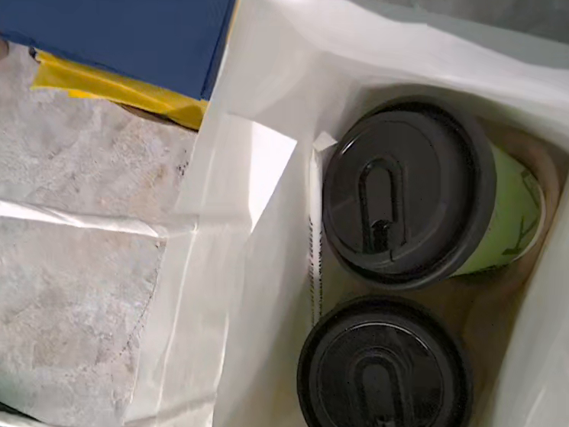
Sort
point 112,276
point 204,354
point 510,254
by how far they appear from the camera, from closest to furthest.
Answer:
point 204,354 < point 510,254 < point 112,276

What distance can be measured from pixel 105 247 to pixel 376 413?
32.6 cm

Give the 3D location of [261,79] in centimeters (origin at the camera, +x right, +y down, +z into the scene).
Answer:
(-0.9, -4.2, 18.4)

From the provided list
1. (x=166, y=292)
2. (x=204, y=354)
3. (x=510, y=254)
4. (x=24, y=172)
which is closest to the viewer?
(x=166, y=292)

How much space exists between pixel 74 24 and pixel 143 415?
1.140 ft

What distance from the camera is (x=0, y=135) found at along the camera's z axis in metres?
0.531

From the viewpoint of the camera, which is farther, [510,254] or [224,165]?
[510,254]

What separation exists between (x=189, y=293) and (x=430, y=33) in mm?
108

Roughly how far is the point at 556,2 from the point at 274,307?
267 mm

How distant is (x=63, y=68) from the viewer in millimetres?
426

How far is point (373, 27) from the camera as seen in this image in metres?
0.152

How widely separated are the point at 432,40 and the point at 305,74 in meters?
0.070

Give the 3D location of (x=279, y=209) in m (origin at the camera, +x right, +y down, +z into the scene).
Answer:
(-0.003, 0.000, 0.229)

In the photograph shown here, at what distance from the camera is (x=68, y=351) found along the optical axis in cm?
50.9

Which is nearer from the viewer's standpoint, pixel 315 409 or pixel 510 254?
pixel 315 409

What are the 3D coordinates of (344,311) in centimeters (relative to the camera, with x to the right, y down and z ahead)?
(3.1, 5.1, 28.5)

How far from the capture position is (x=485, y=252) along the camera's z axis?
0.863ft

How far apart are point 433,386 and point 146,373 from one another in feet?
0.485

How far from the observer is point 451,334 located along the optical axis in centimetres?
27.1

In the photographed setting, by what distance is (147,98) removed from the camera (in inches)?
16.46

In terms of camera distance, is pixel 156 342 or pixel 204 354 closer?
pixel 156 342

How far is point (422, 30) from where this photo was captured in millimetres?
146

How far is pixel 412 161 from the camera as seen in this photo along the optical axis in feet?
0.832
